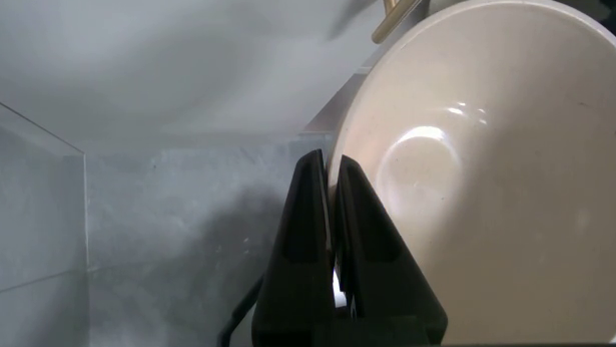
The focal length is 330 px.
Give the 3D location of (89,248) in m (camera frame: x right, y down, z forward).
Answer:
(-0.448, 0.153, 0.652)

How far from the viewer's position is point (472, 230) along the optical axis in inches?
6.84

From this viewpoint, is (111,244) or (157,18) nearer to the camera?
(157,18)

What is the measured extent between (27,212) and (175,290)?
327 mm

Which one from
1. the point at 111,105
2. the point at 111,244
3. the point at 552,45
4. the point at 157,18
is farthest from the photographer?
the point at 111,244

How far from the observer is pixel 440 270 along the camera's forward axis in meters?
0.17

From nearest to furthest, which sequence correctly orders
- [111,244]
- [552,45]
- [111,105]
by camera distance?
1. [552,45]
2. [111,105]
3. [111,244]

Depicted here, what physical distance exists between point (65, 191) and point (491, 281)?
68.7cm

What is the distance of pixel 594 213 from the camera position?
0.15 meters

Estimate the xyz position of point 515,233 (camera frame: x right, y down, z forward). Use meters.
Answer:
(0.108, 0.031, 0.170)

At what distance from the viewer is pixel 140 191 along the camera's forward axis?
2.279ft

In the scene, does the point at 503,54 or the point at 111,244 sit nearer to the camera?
the point at 503,54

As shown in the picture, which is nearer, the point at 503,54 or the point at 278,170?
the point at 503,54

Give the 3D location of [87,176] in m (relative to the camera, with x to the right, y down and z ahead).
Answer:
(-0.459, 0.005, 0.665)

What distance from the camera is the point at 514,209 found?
0.17 m

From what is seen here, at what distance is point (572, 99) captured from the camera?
15.0cm

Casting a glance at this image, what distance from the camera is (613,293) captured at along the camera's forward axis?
0.14m

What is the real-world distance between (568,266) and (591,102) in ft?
0.25

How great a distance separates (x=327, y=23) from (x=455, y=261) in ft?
0.73

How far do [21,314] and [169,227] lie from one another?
0.969ft

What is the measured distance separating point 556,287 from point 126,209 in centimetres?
73.1

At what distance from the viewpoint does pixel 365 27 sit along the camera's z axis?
1.002ft

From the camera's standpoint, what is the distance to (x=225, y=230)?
2.433ft
